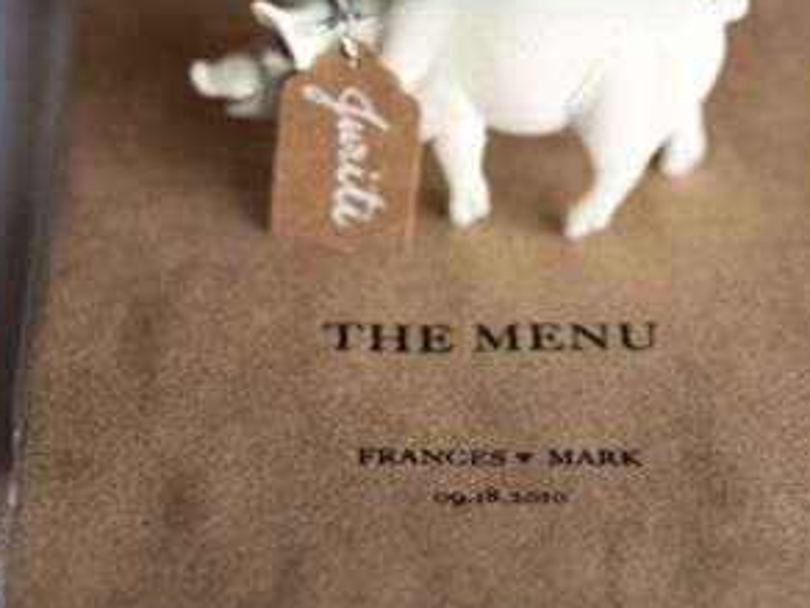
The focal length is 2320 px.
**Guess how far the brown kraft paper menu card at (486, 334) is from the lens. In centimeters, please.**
36.8 centimeters.

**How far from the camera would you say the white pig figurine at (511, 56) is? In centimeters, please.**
35.8 centimeters.

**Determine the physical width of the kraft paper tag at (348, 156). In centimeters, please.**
2.3 centimeters.

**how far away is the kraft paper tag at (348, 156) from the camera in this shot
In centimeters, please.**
37.1 centimeters.

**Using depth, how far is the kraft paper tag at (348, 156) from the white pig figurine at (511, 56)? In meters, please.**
0.033 meters.

